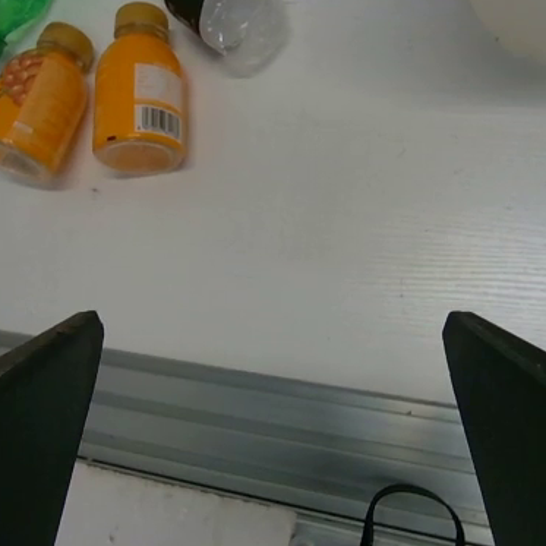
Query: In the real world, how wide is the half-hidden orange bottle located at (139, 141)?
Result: 6.0 cm
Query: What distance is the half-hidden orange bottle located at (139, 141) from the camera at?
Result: 37.7 cm
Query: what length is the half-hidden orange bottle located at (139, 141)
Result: 12.3 cm
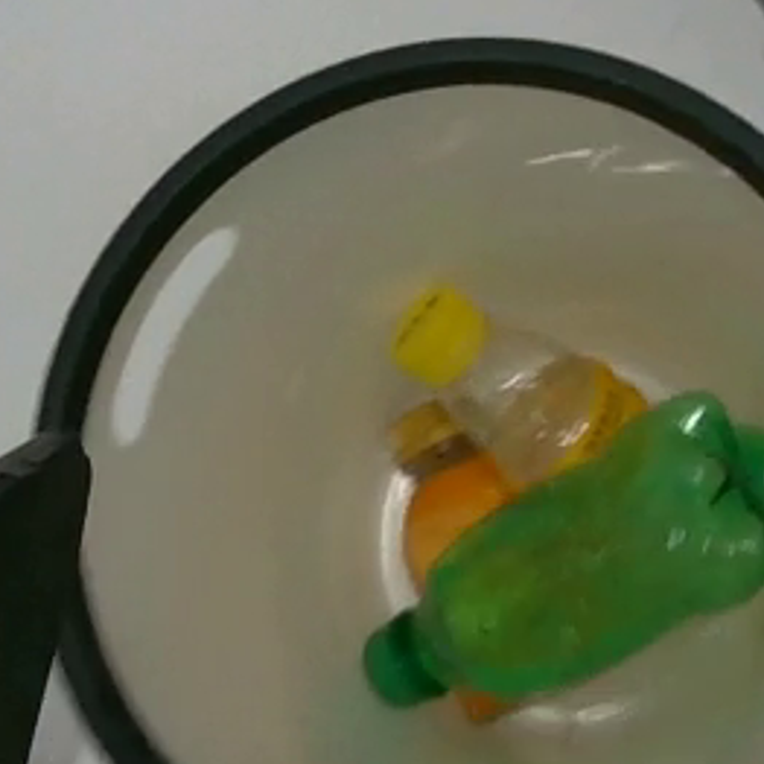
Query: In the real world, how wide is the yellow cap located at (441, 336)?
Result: 2.4 cm
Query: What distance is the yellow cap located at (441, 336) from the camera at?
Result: 34.5 cm
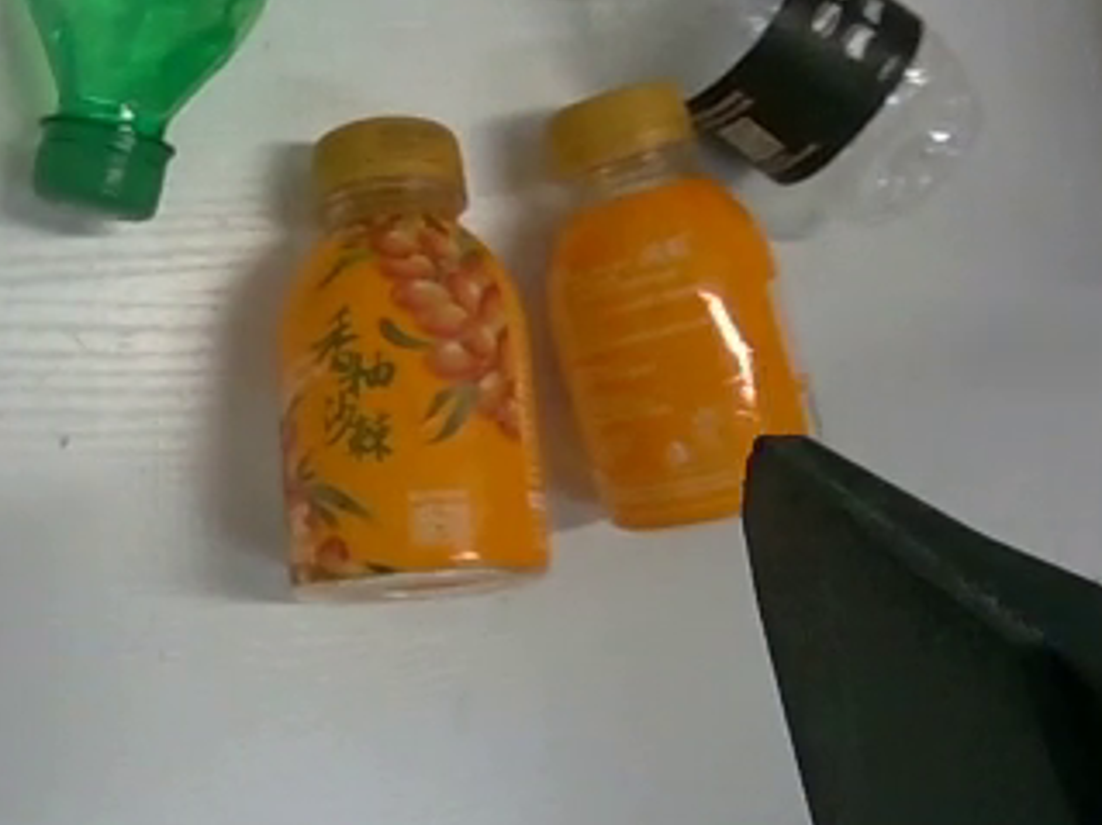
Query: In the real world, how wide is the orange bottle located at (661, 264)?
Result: 5.9 cm
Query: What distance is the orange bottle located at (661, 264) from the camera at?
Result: 35.1 cm
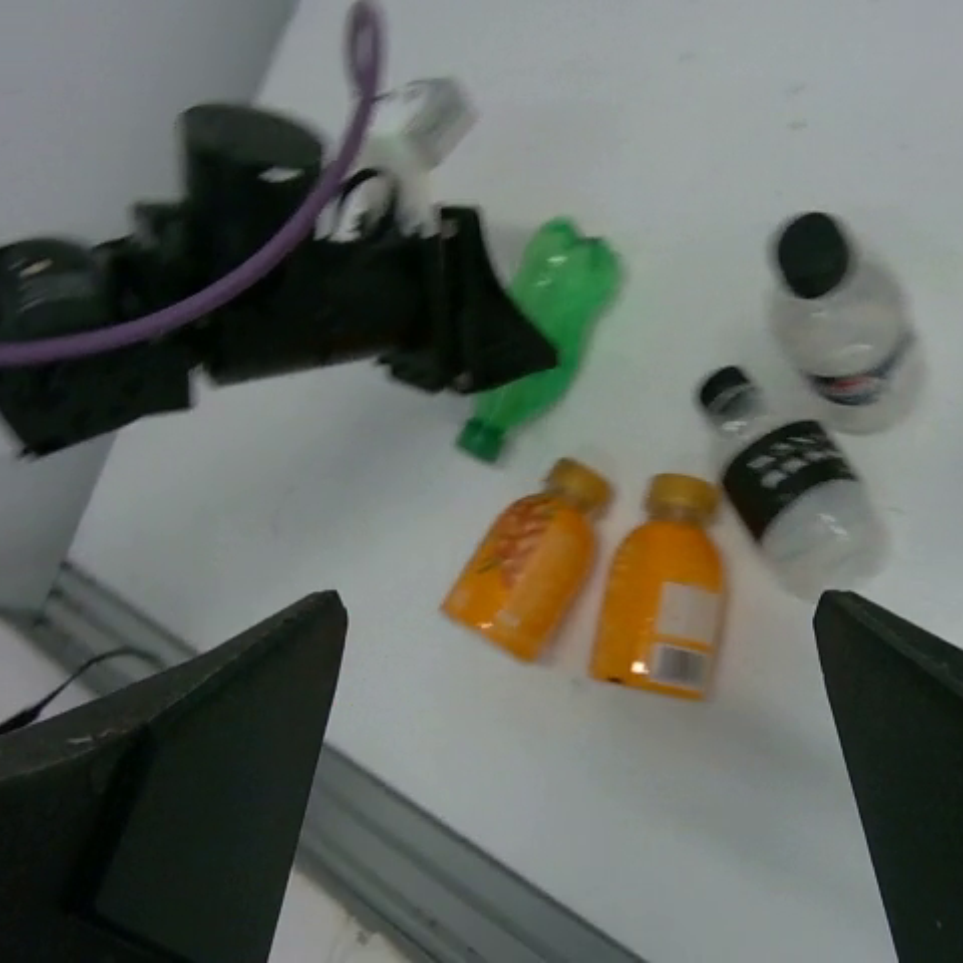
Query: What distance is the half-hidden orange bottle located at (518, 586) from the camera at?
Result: 43.6 cm
